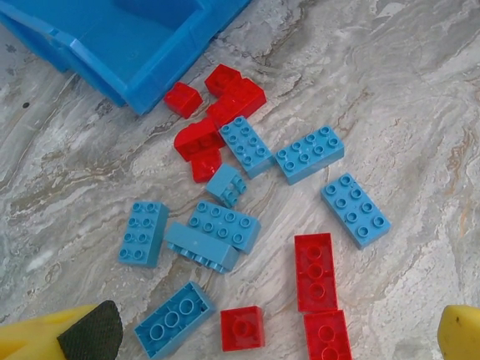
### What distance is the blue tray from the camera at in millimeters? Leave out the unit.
460

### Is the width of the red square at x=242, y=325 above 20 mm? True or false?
true

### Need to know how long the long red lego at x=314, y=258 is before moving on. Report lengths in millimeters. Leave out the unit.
64

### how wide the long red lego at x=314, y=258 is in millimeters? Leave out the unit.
31

